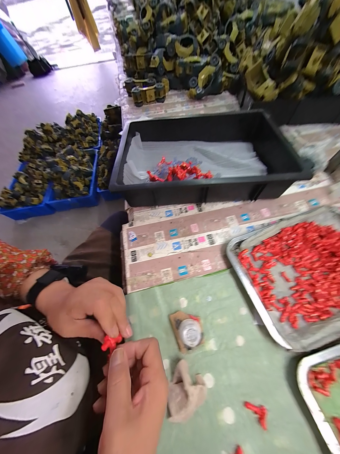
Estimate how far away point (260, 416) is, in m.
0.22
